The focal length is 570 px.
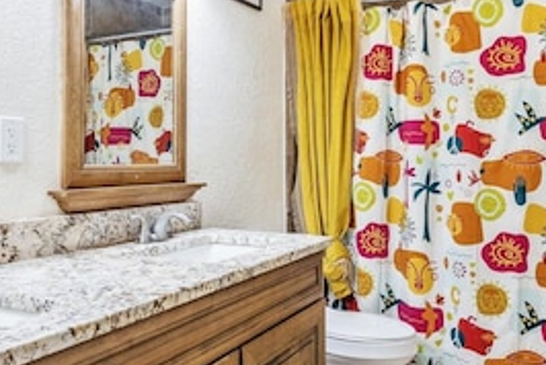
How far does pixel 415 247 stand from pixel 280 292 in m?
1.14

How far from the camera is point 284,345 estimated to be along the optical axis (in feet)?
4.88

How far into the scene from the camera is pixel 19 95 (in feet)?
4.62

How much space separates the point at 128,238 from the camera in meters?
1.72

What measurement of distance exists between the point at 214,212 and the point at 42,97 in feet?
2.73

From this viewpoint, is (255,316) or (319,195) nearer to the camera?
(255,316)

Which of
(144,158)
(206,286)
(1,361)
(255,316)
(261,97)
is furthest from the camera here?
(261,97)

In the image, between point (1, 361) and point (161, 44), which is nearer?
point (1, 361)

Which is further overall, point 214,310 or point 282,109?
point 282,109

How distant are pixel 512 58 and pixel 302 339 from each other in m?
1.45

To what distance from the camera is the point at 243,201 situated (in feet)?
7.59

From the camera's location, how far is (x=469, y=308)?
92.4 inches

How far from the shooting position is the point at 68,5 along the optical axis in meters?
1.51

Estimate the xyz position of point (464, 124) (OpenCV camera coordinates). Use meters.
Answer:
(0.80, -0.25, 2.35)

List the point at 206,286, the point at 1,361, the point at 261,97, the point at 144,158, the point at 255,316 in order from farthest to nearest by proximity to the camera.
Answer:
1. the point at 261,97
2. the point at 144,158
3. the point at 255,316
4. the point at 206,286
5. the point at 1,361

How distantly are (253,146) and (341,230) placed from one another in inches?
22.6

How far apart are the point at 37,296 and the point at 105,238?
0.59 m

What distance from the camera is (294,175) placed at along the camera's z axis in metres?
2.71

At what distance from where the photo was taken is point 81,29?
1553mm

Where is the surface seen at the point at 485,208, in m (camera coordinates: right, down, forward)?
(0.87, 0.10, 2.32)

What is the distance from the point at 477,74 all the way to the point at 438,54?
192mm

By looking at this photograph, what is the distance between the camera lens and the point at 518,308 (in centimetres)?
226

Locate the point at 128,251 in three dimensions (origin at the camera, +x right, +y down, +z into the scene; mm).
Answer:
(-395, 187, 1569)
